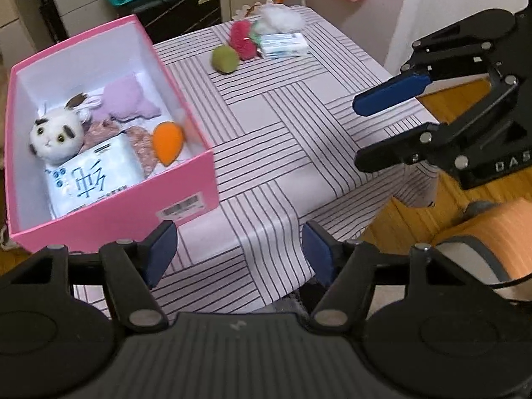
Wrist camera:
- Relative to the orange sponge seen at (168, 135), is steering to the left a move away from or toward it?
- toward
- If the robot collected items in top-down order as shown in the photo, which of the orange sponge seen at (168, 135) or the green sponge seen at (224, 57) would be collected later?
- the orange sponge
